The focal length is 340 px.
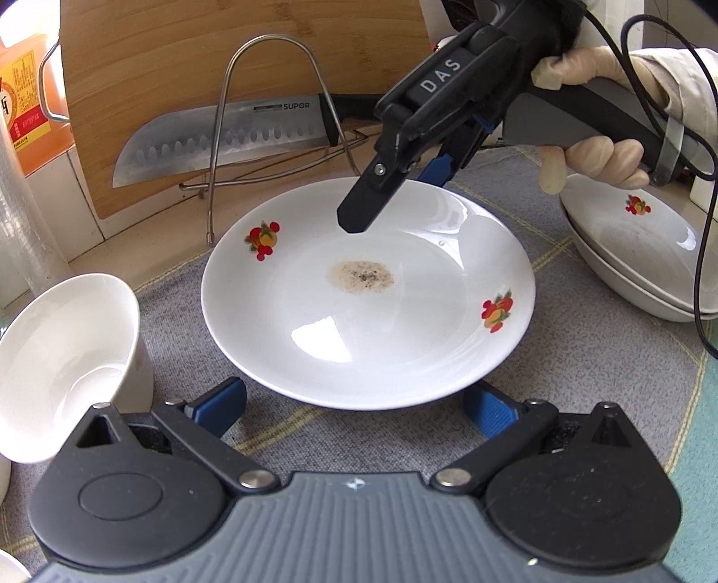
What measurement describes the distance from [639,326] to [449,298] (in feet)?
0.471

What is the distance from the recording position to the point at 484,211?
0.653 feet

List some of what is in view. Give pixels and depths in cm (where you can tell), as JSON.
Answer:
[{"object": "knife", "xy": [234, 135], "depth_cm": 21.8}, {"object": "grey cloth", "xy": [584, 359], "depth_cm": 15.6}, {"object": "bamboo board", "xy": [202, 54], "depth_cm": 18.3}, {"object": "wire rack", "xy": [269, 112]}, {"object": "white plate", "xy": [368, 314], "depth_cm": 18.3}]

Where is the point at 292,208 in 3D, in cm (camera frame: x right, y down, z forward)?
(-4.4, -6.4, 22.5)

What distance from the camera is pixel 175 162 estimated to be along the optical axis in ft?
0.671

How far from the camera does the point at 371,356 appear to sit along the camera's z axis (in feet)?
0.535

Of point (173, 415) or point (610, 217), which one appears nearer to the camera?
point (173, 415)

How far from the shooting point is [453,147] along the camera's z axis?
0.706 ft

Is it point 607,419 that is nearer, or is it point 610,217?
point 607,419

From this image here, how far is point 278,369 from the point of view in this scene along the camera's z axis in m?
0.146

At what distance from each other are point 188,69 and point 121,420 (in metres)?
0.240

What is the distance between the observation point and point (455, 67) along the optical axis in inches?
4.26

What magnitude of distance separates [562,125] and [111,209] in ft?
0.983

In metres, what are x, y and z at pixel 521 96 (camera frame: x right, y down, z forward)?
(0.092, -0.113, 0.144)

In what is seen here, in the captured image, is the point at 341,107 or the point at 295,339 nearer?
the point at 295,339

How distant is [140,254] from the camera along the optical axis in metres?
0.245

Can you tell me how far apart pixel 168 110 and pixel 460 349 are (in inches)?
9.88

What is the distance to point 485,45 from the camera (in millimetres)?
104
